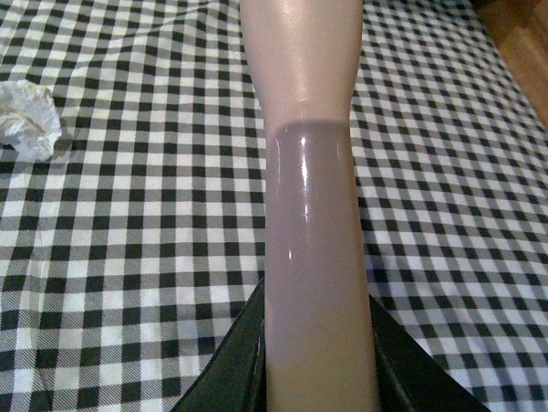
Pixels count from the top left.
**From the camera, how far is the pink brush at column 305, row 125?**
The camera is 89 mm from the pink brush at column 305, row 125.

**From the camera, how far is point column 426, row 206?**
The camera is 296 mm from point column 426, row 206.

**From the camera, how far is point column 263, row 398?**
The camera is 73 mm from point column 263, row 398.

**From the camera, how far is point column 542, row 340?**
The camera is 253 mm from point column 542, row 340.

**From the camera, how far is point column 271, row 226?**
The camera is 85 mm from point column 271, row 226.

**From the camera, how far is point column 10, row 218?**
The camera is 218 mm from point column 10, row 218.

